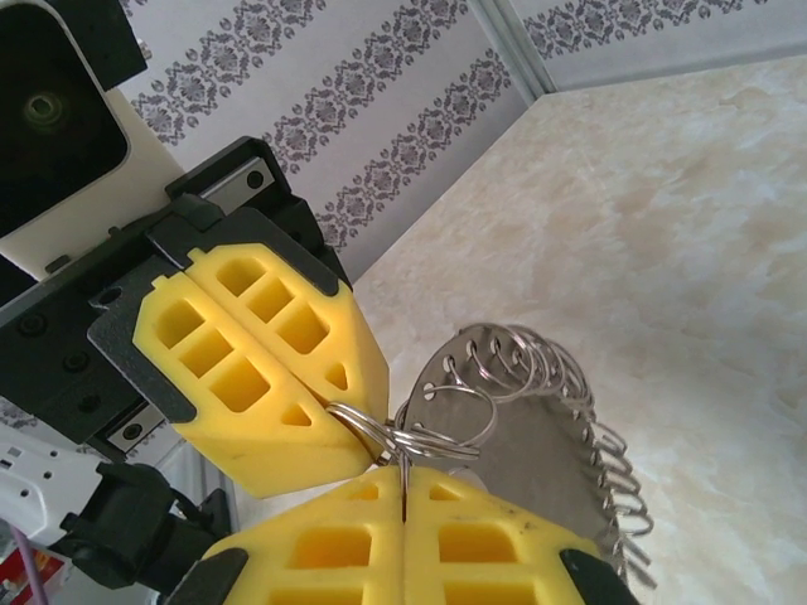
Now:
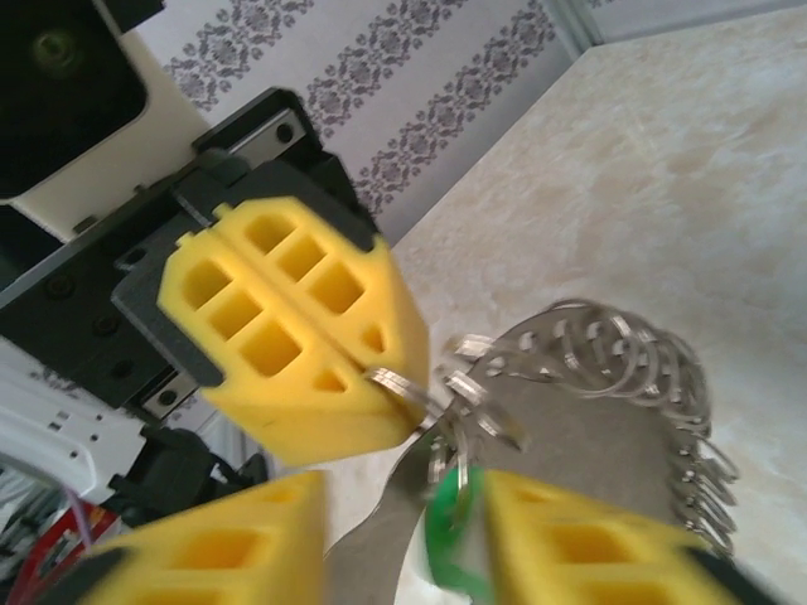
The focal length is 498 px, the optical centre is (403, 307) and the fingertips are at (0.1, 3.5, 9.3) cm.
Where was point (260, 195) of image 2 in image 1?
[232, 242]
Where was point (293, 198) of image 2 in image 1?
[263, 245]
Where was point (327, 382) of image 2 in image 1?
[293, 417]
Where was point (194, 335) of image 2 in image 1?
[167, 373]
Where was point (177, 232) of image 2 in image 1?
[151, 274]
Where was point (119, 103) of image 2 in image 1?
[96, 149]
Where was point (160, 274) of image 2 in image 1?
[135, 313]
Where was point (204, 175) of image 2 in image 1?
[179, 220]
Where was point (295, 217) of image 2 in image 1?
[265, 262]
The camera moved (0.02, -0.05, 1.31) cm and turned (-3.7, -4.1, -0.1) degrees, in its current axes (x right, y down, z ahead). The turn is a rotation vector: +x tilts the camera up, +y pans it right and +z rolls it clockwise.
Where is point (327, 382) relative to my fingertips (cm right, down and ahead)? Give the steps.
Match in image 1: (293, 417)
Lens distortion: small
Corrected for the turn = (293, 417) rotated by (3.7, 4.1, 0.1) degrees = (331, 382)
Shift in x = 331 − 327 = 4 px, too small to triangulate
Depth ≈ 10.0 cm
Right of the camera = (x − centre x) × depth / focal length = (327 − 403) × 10.0 / 498 = -1.5 cm
Down from the camera = (y − centre y) × depth / focal length = (382 − 307) × 10.0 / 498 = 1.5 cm
Offset = (right, down, depth) − fingertips = (-1.5, 1.5, 10.0) − (0.1, 3.5, 9.3) = (-1.6, -2.0, 0.7) cm
Between the fingers? maybe
